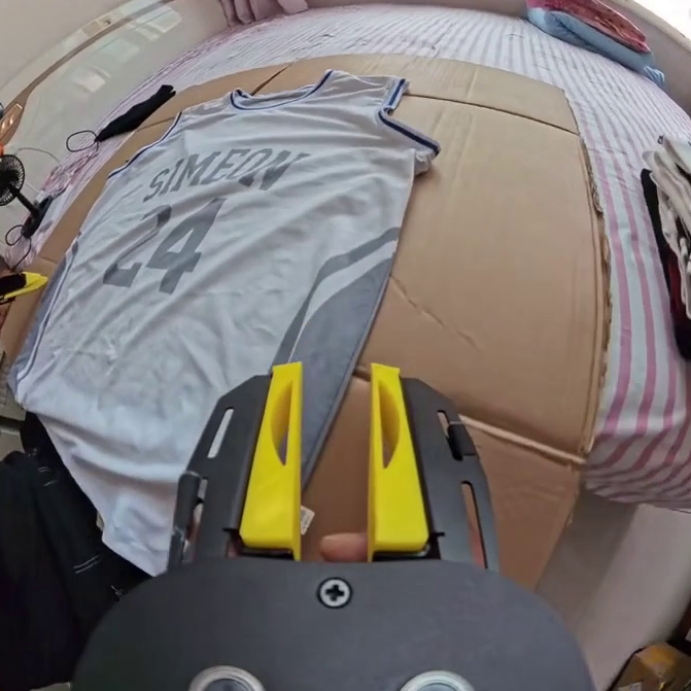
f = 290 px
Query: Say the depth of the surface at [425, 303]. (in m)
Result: 0.277 meters
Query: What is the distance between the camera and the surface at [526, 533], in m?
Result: 0.187 meters
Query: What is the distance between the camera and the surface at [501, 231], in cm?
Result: 29.4 centimeters
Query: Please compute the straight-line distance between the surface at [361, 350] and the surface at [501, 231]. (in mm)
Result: 214 millimeters
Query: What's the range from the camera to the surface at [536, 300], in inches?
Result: 10.2 inches
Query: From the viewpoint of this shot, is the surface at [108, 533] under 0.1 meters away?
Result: No
